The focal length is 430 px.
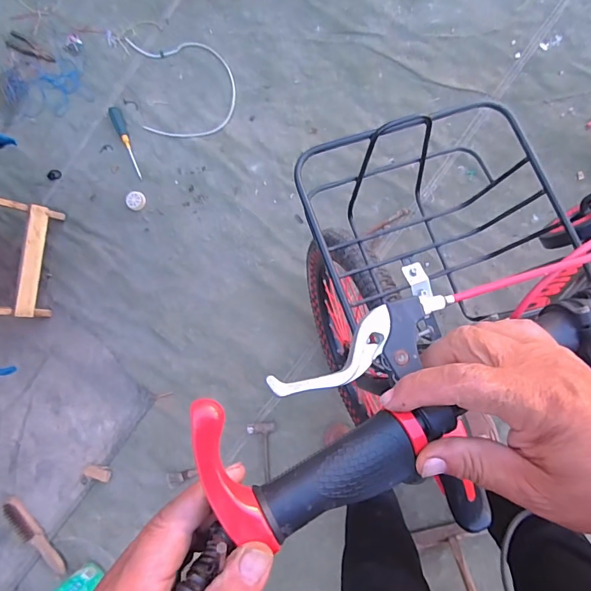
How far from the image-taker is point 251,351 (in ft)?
3.669

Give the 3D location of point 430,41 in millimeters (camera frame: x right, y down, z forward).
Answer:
(333, -627, 1051)

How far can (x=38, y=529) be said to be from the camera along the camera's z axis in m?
1.196

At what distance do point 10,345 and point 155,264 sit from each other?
49.5 cm

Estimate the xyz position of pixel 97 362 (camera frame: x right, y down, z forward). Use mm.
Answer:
(-546, 186, 1172)

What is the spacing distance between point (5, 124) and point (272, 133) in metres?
0.734

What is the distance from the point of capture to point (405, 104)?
3.475 ft

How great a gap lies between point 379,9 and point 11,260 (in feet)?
3.866

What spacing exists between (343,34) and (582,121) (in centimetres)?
61.0

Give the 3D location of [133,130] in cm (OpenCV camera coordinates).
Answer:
(-43.6, -44.4, 114.3)

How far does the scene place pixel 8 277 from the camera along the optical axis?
1.238 metres

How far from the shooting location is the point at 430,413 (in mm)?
240

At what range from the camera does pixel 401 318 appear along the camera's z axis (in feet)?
0.832

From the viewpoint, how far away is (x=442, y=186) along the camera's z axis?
103.5 centimetres

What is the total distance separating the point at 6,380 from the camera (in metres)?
1.198

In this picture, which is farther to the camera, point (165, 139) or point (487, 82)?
point (165, 139)

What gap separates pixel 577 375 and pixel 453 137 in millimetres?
964

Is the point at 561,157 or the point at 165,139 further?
the point at 165,139

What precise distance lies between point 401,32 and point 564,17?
0.370m

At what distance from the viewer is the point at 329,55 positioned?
107.6 centimetres

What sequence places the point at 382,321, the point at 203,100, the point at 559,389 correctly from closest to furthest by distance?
1. the point at 559,389
2. the point at 382,321
3. the point at 203,100

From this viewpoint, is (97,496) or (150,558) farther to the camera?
(97,496)

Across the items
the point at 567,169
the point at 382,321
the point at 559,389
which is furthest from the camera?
the point at 567,169
